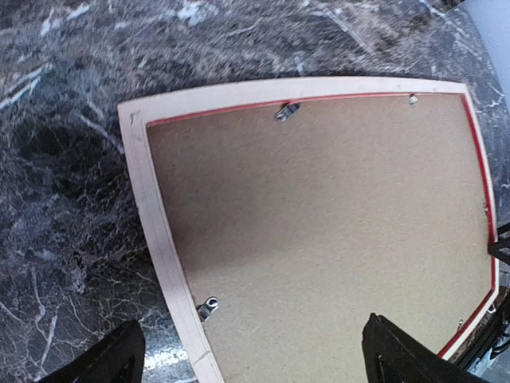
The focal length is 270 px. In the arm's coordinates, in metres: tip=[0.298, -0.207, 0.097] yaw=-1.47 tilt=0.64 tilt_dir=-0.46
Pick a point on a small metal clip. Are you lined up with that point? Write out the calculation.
Small metal clip: at (211, 303)
Spot straight below the gripper: (207, 291)
Offset right in the image: about 0.002 m
Offset up in the image: about -0.008 m
Image right, in the arm's axes = (cos(yaw), sin(yaw)) = (cos(-1.47), sin(-1.47)) = (0.101, -0.995)
Image up, in the arm's axes = (-sin(yaw), cos(yaw)) = (0.995, 0.101)
Move = offset right * image right + offset up * image up = 0.002 * (0.101, -0.995) + (-0.008) * (0.995, 0.101) = (-0.008, -0.003) m
Goal = tip + move = (0.298, -0.207) + (-0.008, -0.003) = (0.290, -0.210) m
Length of the move = sqrt((-0.008)^2 + (-0.003)^2) = 0.009 m
Lined up (within 0.02 m)? 0.009 < 0.02, so yes
